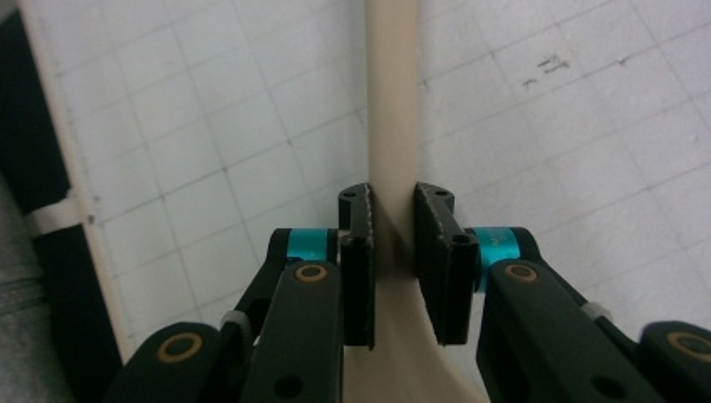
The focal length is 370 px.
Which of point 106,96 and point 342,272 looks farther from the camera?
point 106,96

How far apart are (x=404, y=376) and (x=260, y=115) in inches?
3.57

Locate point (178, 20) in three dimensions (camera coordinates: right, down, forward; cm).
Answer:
(-6.3, -6.5, 13.0)

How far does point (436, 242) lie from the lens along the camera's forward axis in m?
0.08

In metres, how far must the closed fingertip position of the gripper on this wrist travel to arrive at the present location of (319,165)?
0.03

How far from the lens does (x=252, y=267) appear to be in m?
0.12

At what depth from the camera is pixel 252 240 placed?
0.384 feet

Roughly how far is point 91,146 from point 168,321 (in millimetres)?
67

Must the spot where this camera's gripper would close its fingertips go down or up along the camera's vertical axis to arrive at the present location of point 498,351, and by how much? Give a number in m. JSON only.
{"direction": "down", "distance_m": 0.020}

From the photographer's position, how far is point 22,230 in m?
0.17

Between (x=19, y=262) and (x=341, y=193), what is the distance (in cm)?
16.8

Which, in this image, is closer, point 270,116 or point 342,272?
point 342,272

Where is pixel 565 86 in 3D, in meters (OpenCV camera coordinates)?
(0.066, -0.036, 0.114)

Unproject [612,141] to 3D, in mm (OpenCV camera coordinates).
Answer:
(78, -18, 110)

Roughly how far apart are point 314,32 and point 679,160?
12.1cm

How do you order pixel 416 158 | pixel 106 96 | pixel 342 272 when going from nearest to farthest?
pixel 342 272
pixel 416 158
pixel 106 96

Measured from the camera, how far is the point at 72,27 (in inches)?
5.28

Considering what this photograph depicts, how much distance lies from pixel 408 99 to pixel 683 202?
0.283ft

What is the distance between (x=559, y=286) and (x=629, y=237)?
64 millimetres

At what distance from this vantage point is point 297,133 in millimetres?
120

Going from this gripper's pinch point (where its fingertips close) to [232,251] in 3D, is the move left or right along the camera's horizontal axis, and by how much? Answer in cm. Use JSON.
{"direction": "left", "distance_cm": 4.8}

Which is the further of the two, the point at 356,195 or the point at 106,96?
the point at 106,96

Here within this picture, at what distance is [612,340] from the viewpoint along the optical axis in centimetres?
5.8

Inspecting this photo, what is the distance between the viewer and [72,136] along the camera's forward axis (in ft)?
0.42

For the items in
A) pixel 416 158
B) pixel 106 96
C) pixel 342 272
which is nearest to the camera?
pixel 342 272

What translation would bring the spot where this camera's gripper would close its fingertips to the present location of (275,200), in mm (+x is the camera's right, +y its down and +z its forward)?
(-35, -7, 6)

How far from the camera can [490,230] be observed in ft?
0.26
